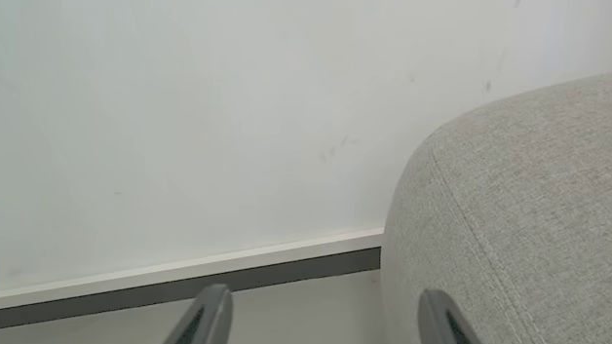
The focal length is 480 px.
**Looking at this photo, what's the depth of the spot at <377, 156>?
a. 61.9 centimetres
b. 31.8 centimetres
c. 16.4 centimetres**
a. 61.9 centimetres

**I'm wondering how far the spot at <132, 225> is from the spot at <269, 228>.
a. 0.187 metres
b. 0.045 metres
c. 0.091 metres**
a. 0.187 metres

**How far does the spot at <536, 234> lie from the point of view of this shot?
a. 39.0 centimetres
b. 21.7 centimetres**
b. 21.7 centimetres

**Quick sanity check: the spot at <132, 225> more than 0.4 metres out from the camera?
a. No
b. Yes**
b. Yes

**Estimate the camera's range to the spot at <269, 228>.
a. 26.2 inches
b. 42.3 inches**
a. 26.2 inches

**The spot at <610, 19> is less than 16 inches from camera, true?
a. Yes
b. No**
b. No

